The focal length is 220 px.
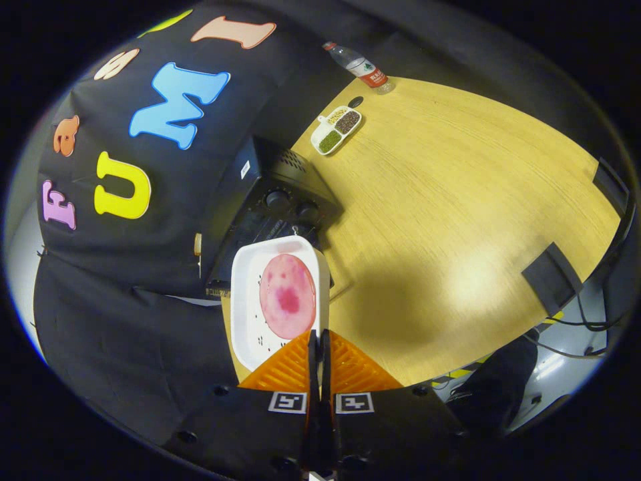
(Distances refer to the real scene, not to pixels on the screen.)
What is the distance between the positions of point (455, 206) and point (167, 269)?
1.15m

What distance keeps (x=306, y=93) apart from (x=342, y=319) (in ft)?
2.56

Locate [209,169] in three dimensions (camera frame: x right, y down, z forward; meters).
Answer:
(-0.402, -0.294, 0.660)

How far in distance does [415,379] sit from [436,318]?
103mm

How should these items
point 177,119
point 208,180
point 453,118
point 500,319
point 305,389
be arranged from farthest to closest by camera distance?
point 208,180 → point 177,119 → point 453,118 → point 500,319 → point 305,389

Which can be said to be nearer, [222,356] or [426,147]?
[426,147]

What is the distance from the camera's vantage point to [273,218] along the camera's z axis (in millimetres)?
363

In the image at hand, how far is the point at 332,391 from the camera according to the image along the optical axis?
72 millimetres

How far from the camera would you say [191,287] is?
39.10 inches

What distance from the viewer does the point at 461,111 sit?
0.900ft

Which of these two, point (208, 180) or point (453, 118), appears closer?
point (453, 118)

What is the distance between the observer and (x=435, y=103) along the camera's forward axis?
32.3 cm

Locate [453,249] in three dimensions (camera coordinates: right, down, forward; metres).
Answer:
(0.177, 0.013, 0.249)

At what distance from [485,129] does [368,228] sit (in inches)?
12.47

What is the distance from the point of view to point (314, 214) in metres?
0.37

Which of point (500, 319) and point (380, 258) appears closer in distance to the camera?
point (500, 319)

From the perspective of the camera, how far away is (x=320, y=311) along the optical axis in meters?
0.14

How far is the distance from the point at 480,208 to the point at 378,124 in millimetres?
344

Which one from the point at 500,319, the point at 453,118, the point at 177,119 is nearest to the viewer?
the point at 500,319

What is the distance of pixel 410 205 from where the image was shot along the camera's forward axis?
1.075 feet

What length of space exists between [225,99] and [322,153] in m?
0.42

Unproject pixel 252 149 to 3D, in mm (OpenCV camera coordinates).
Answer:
(-134, -203, 368)

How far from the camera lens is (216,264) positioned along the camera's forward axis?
0.40 meters
